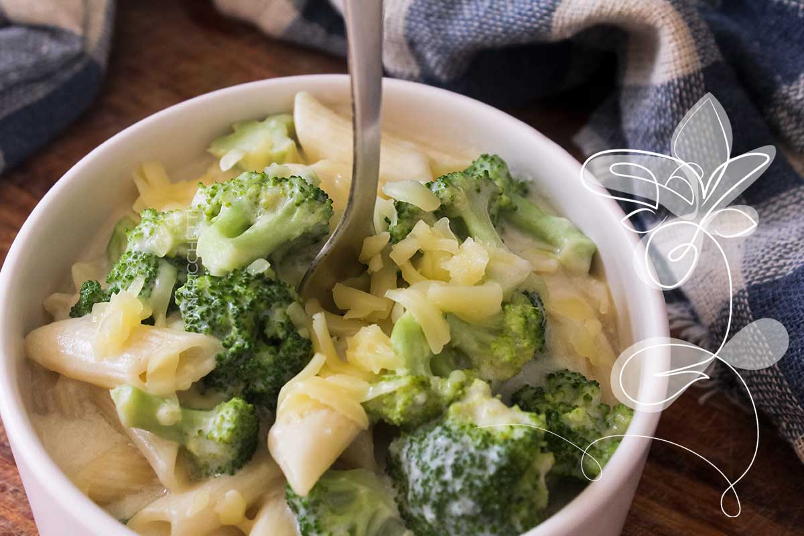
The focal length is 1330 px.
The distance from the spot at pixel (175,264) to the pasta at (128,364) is 3.2 centimeters.
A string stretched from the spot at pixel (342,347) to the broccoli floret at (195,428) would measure 3.7 centimeters.
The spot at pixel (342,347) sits 29.6 centimeters from the camera.
